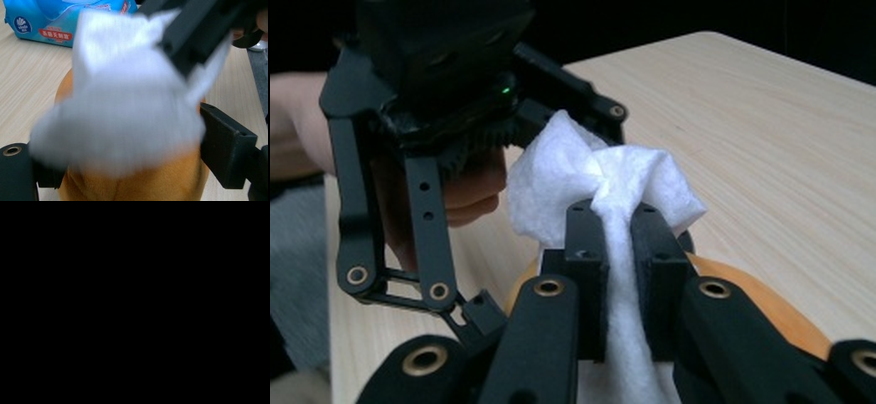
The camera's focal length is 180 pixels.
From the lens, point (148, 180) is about 7 centimeters away.
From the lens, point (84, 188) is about 7 centimeters away.
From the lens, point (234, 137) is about 7 centimeters away.
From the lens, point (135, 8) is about 32 centimeters away.
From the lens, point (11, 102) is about 22 centimeters away.
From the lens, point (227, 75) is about 27 centimeters away.
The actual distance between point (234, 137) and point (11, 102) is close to 24 centimeters.
